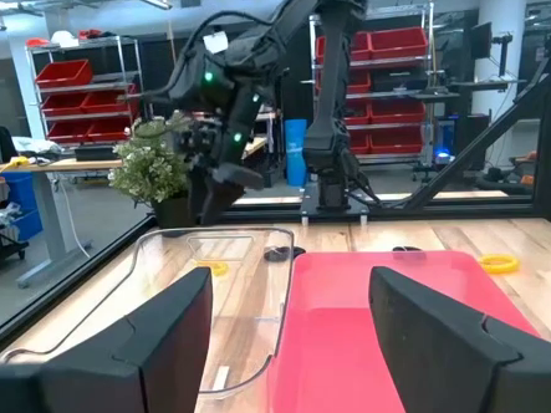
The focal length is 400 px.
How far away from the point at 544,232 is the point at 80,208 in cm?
410.7

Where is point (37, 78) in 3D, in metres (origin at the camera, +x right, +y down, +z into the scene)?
(-2.754, -1.476, 4.545)

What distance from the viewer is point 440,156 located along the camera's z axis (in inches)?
151.42

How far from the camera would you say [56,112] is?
178.57 inches

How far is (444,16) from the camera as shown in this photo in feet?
13.44

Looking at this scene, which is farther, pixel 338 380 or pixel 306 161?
pixel 306 161

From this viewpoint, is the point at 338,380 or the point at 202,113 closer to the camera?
the point at 338,380

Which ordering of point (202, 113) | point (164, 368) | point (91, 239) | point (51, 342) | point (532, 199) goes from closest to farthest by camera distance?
point (164, 368) → point (51, 342) → point (202, 113) → point (532, 199) → point (91, 239)

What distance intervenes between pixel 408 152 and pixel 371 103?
65.9cm

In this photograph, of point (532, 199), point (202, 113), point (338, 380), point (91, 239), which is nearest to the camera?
point (338, 380)

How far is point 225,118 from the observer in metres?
0.56

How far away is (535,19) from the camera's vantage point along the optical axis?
3736 mm

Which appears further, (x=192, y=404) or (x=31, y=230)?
(x=31, y=230)

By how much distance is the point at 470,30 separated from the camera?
3.87 meters

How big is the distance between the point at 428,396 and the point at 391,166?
454.0 centimetres

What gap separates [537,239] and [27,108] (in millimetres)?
5440

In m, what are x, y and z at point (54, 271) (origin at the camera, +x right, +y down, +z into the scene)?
(-1.607, 0.473, 2.820)

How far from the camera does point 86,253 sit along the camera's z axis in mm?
2976

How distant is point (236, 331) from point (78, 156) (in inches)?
88.69

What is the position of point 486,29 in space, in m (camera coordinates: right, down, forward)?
(1.867, -1.568, 3.672)

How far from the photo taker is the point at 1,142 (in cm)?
245.4

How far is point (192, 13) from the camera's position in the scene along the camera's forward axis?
465.0cm

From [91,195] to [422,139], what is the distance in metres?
3.67
